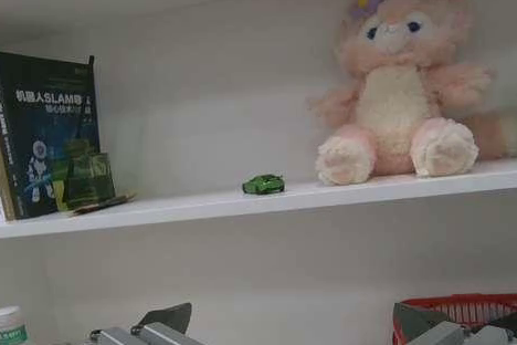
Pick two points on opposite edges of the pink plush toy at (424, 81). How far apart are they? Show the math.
Physical size: about 19.2 cm
Edges: (346, 86), (490, 78)
Apparent size = sqrt((490 - 346)^2 + (86 - 78)^2) = 144 px
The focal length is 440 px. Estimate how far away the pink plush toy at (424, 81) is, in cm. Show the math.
Distance = focal length * physical size / apparent size = 440 * 19.2 / 144 = 58.7 cm
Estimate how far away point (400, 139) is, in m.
0.581
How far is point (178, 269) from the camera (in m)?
0.856
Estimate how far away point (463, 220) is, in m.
0.725
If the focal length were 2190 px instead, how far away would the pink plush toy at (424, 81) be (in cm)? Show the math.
Distance = focal length * physical size / apparent size = 2190 * 19.2 / 144 = 292.0 cm
